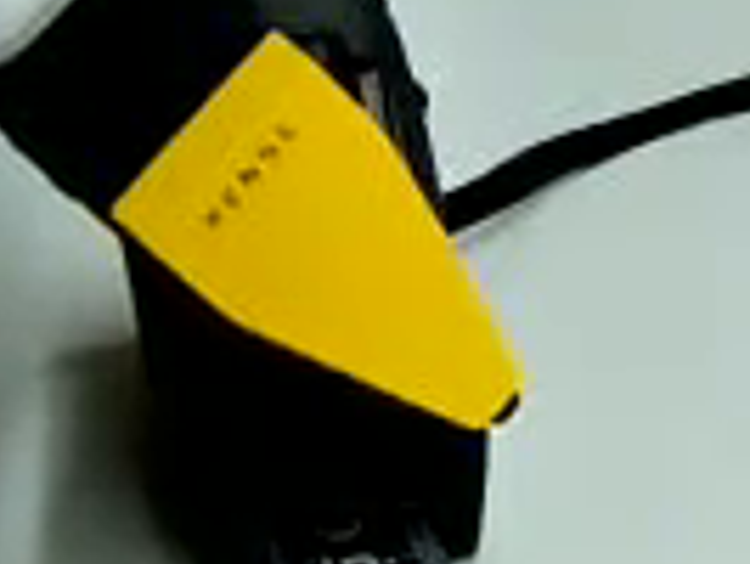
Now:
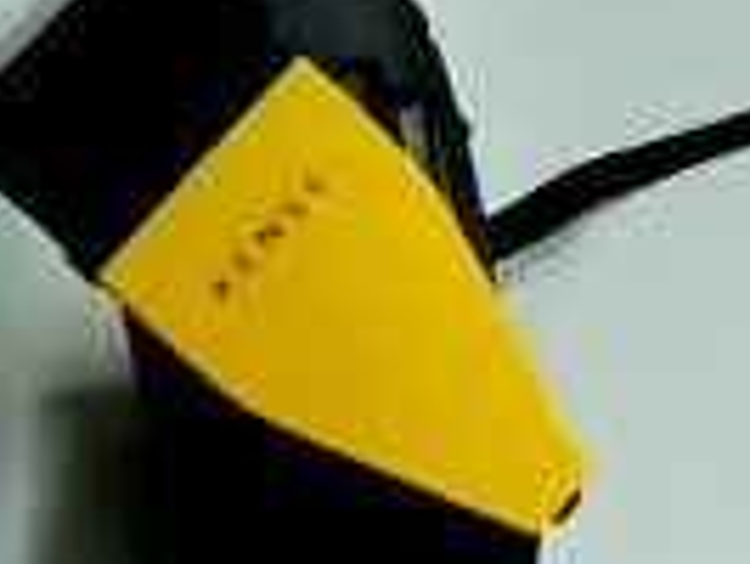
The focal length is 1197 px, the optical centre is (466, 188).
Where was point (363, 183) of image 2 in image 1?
[326, 132]
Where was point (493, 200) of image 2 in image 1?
[454, 168]
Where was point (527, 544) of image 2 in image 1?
[473, 441]
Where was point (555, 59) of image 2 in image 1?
[532, 52]
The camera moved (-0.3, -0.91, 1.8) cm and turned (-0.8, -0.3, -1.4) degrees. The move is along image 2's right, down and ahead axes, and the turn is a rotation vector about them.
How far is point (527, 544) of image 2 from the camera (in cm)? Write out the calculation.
Same point in image 1: (473, 441)
Lens distortion: too large to triangulate
Estimated depth ≈ 13.5 cm
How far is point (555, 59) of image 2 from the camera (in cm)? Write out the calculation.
Same point in image 1: (532, 52)
Lens distortion: small
With the camera's turn undone = (532, 52) rotated by (0.8, 0.3, 1.4) degrees = (542, 37)
Disparity in y = 37 − 59 = -22 px
Pixels from centre = 37 − 188 = -151 px
Depth = (focal length × move down − pixels from centre × move ahead) / disparity = (1197 × (-0.91) − (-151) × 1.8) / (-22) = (-1089.27 − (-271.8)) / (-22) = -817.47 / (-22) = 37.2 cm
